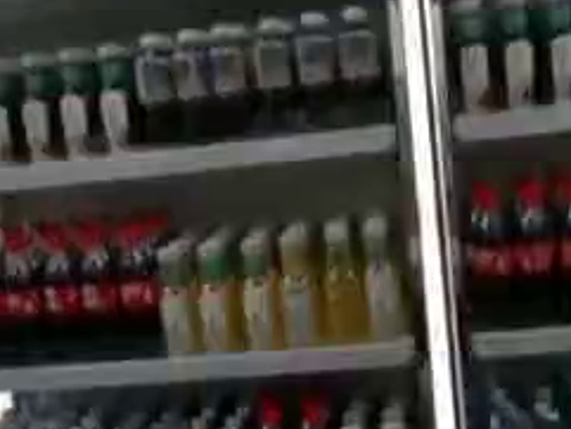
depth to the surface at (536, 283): 4 feet
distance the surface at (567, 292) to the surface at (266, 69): 2 feet
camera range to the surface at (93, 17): 5 feet
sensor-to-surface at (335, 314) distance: 4 feet
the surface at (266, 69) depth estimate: 4 feet
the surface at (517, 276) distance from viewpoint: 4 feet
